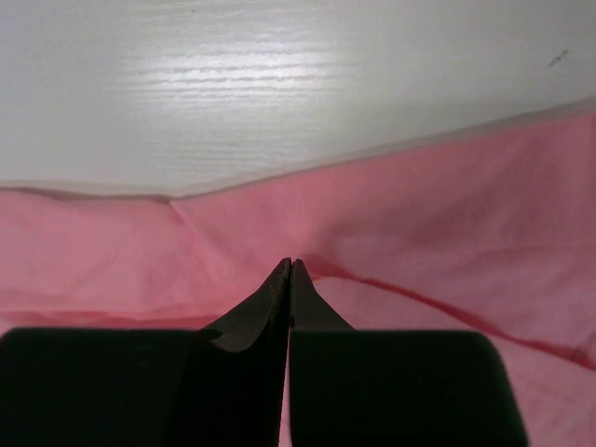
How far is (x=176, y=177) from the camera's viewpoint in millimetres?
174

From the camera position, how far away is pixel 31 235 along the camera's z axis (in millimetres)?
197

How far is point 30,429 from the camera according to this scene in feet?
0.10

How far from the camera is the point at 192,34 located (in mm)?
147

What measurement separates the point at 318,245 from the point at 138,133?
9.8 centimetres

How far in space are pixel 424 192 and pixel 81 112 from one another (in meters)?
0.16

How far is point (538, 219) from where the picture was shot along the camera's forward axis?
15.0 centimetres

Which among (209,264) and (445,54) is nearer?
(445,54)

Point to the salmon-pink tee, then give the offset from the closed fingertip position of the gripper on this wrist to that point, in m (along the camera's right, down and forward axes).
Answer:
[447,214], offset (0.066, -0.022, 0.007)

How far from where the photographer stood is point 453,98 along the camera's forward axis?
0.14 metres

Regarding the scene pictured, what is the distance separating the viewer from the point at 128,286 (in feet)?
0.65

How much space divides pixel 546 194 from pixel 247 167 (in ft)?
0.41

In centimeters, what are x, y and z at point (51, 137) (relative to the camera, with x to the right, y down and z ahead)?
(-12.5, -4.1, 17.8)

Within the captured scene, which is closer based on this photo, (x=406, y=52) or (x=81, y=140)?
(x=406, y=52)

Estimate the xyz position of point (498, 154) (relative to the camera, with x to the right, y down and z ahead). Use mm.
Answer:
(76, -26, 143)

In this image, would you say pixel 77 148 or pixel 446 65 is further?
pixel 77 148

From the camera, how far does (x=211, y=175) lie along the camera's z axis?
0.17 m

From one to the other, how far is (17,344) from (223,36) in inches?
5.52
